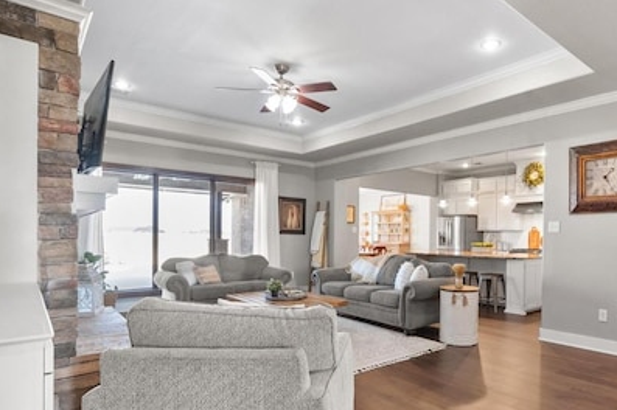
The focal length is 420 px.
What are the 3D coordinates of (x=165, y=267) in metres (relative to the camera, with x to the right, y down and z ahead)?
(-1.93, 0.92, 6.29)

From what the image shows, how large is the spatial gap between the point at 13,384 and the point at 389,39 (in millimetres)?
3354

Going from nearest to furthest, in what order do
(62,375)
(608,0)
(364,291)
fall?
(608,0) → (62,375) → (364,291)

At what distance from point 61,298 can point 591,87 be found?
177 inches

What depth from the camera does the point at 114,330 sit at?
3.77m

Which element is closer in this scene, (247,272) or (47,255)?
(47,255)

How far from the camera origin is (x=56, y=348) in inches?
110

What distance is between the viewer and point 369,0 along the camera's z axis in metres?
3.04

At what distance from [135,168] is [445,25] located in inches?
195

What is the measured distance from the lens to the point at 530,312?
5.77 metres

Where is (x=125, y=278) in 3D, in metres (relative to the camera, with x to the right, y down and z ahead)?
(-2.76, 1.19, 7.07)

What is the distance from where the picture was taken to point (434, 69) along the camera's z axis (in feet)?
13.5

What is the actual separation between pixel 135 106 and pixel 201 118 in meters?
0.80

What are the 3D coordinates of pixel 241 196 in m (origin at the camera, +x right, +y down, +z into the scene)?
(-1.07, -0.11, 7.62)

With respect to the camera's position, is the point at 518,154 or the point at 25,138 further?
the point at 518,154

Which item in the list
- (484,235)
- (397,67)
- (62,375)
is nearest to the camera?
(62,375)

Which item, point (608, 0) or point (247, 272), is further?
point (247, 272)

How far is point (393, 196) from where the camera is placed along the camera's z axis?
10.8 metres

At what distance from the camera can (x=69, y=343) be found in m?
2.85

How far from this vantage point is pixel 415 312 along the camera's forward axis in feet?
14.8

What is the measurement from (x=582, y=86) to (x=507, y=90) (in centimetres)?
67

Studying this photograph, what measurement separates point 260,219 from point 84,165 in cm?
408

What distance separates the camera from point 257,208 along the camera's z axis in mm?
7266
